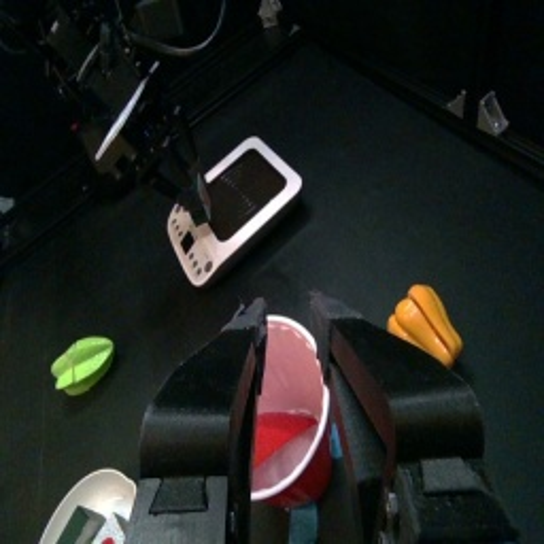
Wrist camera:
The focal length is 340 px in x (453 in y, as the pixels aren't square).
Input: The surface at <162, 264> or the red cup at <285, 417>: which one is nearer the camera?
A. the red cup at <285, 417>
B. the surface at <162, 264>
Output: A. the red cup at <285, 417>
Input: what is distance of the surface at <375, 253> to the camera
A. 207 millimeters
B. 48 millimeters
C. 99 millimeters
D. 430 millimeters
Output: D. 430 millimeters
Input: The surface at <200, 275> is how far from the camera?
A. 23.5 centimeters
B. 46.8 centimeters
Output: B. 46.8 centimeters
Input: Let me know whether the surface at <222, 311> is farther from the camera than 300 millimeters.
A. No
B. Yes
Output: B. Yes
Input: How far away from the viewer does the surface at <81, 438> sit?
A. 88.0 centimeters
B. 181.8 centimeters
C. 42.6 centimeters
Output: C. 42.6 centimeters
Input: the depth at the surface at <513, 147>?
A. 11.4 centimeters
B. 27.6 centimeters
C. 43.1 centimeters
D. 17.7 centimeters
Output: C. 43.1 centimeters
